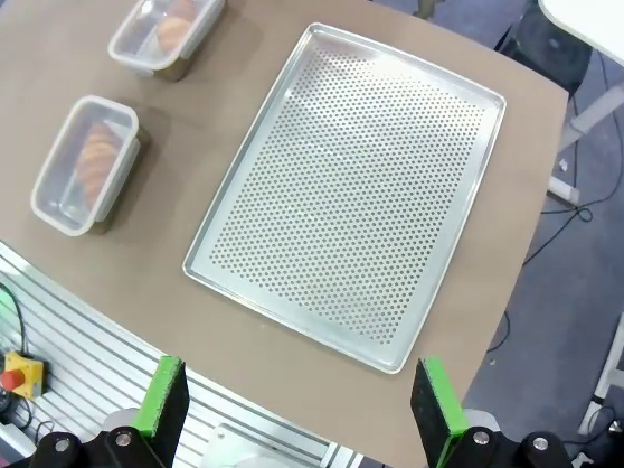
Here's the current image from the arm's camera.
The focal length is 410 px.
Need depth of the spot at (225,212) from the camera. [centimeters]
52.5
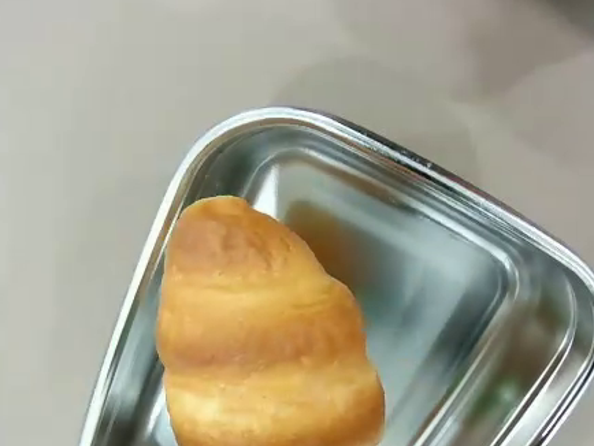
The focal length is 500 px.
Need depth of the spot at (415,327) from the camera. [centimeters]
17.4
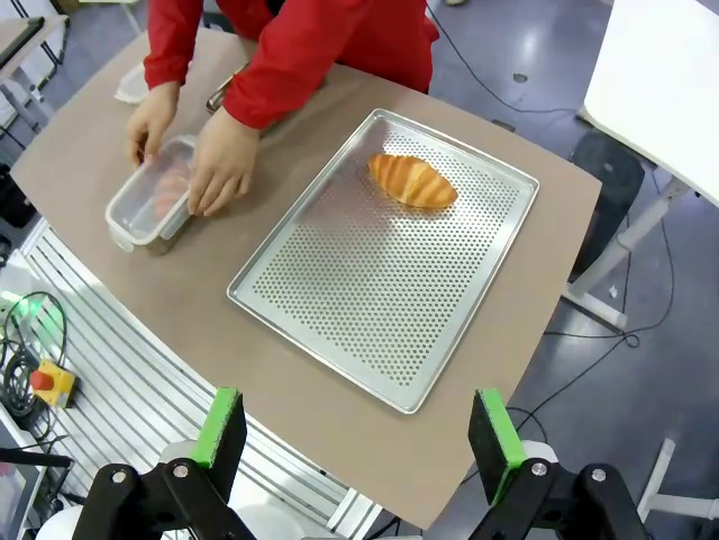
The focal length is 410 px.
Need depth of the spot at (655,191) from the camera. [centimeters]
156.4
